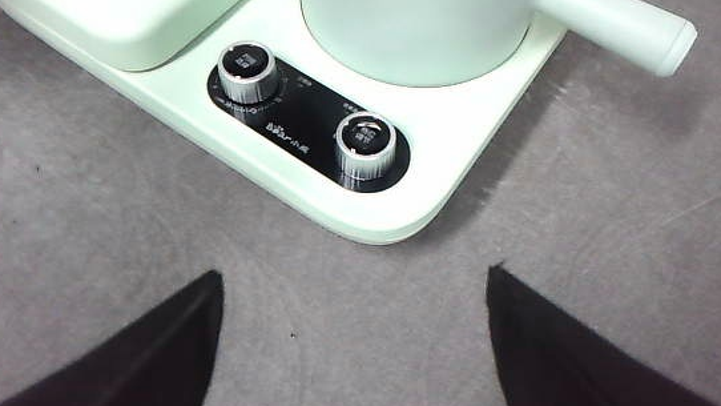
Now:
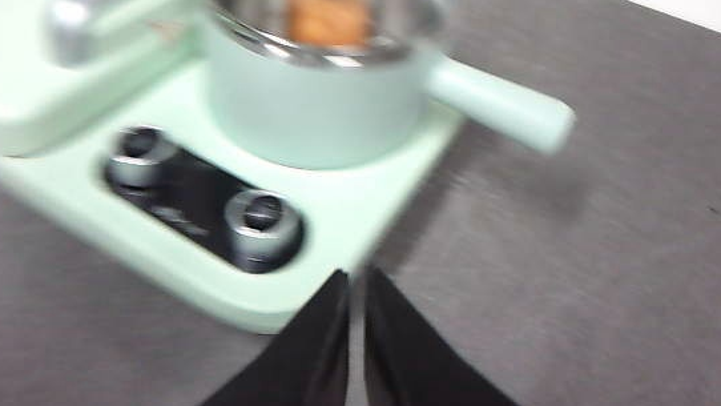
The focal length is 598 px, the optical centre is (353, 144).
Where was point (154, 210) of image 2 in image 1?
[261, 128]
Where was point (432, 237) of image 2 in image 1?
[530, 151]
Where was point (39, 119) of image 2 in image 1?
[151, 37]
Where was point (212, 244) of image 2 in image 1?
[316, 160]
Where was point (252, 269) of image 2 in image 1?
[355, 188]
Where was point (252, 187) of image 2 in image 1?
[354, 106]
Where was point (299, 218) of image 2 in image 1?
[400, 138]
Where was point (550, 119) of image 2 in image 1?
[669, 39]
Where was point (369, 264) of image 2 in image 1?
[466, 178]
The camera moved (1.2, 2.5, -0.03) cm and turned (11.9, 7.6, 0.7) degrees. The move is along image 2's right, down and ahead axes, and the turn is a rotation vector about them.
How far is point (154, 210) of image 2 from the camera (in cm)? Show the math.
Same point in image 1: (261, 128)
Lens distortion: small
Without the rotation = (261, 128) rotated by (-11.9, -7.6, -0.7) degrees = (176, 257)
Parallax in y = 257 - 210 = 47 px
Pixels from centre = 257 - 144 = 113 px
Depth = (focal length * move down - pixels from centre * move ahead) / parallax = (598 * 2.5 - 113 * (-0.03)) / 47 = (1495 - (-3.39)) / 47 = 1498.39 / 47 = 31.9 cm
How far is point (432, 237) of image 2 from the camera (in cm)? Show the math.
Same point in image 1: (530, 151)
Lens distortion: small
Without the rotation = (530, 151) rotated by (-11.9, -7.6, -0.7) degrees = (450, 274)
Parallax in y = 274 - 237 = 37 px
Pixels from centre = 274 - 144 = 130 px
Depth = (focal length * move down - pixels from centre * move ahead) / parallax = (598 * 2.5 - 130 * (-0.03)) / 37 = (1495 - (-3.9)) / 37 = 1498.9 / 37 = 40.5 cm
